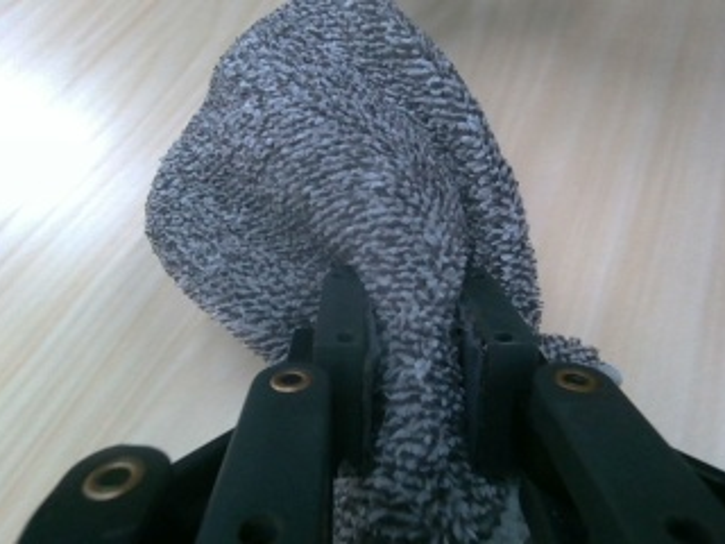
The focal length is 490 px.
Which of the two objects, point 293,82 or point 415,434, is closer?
point 415,434

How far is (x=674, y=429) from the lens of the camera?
0.504 ft

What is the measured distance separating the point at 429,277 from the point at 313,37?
0.192 ft

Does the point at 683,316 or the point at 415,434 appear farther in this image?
the point at 683,316

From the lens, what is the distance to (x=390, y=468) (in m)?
0.077

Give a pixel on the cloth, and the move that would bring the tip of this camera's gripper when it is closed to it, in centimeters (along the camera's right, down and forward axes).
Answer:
[331, 171], offset (-1.4, -2.6, -2.1)

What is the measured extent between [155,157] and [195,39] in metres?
0.081

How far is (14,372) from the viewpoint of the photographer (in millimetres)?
174

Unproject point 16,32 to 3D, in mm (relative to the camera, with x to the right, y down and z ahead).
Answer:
(-191, -132, 269)

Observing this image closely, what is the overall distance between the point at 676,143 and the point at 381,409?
195mm

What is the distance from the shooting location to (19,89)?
24.6 centimetres

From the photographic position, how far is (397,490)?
76 mm

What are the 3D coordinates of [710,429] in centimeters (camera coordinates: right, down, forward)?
(10.9, 4.9, 15.3)

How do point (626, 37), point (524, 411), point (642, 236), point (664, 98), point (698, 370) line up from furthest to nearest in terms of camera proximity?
point (626, 37) > point (664, 98) > point (642, 236) > point (698, 370) > point (524, 411)

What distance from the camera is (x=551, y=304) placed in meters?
0.175

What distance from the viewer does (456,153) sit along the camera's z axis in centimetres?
9.8

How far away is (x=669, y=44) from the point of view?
0.236 metres

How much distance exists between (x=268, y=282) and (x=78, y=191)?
153 millimetres
